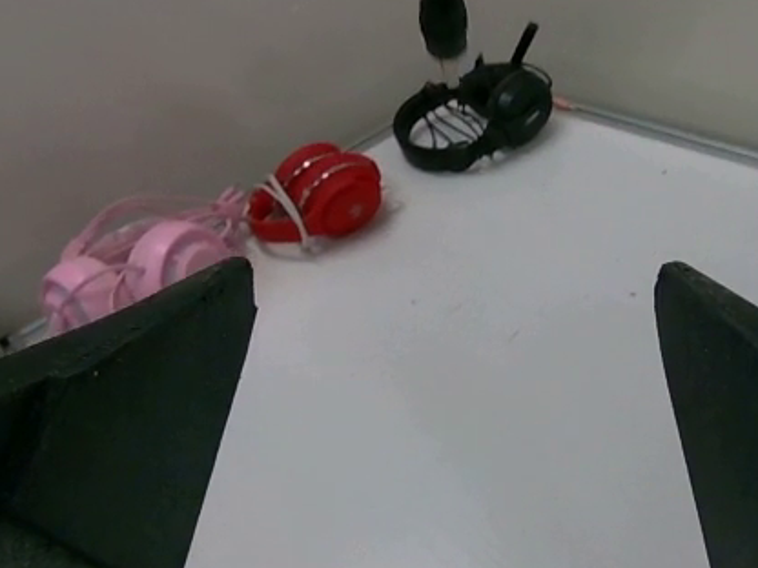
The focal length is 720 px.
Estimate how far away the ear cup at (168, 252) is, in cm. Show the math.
True size ≈ 8.2 cm
Opposite edges: (125, 273), (212, 231)
Apparent size = √((212 − 125)² + (273 − 231)²) = 97 px
Depth = focal length × true size ÷ apparent size = 720 × 8.2 ÷ 97 = 60.9 cm
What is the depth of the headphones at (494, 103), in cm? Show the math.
True size ≈ 19.0 cm
Opposite edges: (405, 157), (546, 73)
Apparent size = √((546 − 405)² + (157 − 73)²) = 164 px
Depth = focal length × true size ÷ apparent size = 720 × 19.0 ÷ 164 = 83.4 cm
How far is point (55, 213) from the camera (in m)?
0.749
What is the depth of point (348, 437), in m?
0.524
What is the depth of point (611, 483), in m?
0.456
